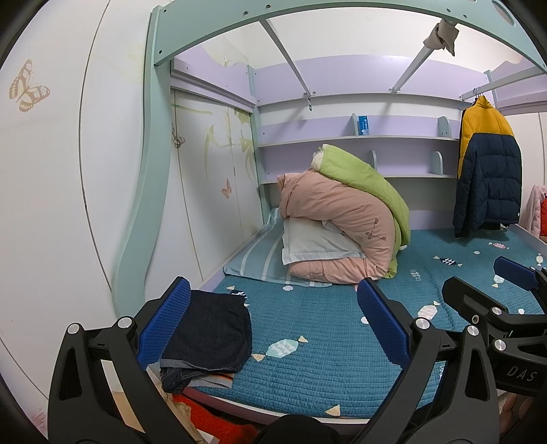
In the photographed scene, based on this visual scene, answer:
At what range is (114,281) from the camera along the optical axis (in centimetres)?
39.4

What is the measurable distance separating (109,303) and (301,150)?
4.065ft

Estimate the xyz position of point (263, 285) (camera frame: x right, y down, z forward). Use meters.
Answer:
(-0.040, 0.271, 0.839)

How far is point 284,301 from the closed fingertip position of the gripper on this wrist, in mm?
660

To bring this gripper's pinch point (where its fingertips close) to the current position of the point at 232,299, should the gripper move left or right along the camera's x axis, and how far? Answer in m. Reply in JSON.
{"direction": "left", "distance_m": 0.115}

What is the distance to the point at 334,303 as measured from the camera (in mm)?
686

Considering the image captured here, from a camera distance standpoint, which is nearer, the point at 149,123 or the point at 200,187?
the point at 149,123

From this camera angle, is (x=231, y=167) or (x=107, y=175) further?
(x=231, y=167)

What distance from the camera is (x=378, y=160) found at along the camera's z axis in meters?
1.119

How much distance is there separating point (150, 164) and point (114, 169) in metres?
0.113

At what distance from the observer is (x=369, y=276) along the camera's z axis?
0.731 m

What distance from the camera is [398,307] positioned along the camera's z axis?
0.254 ft

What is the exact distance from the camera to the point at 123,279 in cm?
41.4

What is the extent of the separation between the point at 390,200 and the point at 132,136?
98.0 cm

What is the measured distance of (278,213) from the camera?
1.405m

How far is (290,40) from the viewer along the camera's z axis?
41.09 inches

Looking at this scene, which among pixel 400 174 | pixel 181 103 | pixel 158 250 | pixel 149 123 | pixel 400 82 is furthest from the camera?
pixel 400 174

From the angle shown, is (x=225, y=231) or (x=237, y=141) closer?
(x=225, y=231)

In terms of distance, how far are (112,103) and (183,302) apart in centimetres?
60.1

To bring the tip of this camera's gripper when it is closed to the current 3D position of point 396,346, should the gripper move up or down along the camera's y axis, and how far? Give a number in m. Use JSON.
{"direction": "down", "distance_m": 0.018}

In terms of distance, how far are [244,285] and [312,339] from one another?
0.393 meters

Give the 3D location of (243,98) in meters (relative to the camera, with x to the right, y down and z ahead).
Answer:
(-0.169, -0.686, 1.036)

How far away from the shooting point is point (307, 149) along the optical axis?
4.065 feet

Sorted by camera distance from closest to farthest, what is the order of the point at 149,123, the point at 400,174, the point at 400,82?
the point at 149,123 → the point at 400,82 → the point at 400,174

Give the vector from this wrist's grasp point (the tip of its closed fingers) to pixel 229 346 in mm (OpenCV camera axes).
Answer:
(-111, 284, 323)

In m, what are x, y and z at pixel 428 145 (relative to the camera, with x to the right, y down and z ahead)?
(0.970, -0.469, 0.988)

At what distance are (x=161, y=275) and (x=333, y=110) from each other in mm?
1263
